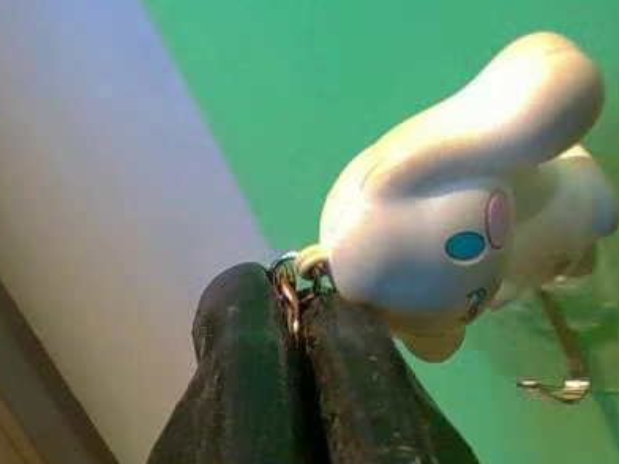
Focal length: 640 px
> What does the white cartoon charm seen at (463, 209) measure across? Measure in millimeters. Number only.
38
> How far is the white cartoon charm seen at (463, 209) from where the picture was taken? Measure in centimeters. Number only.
8.6
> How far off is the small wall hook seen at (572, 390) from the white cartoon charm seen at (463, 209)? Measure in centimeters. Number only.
6.4
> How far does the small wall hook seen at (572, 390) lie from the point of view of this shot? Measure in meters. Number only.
0.127
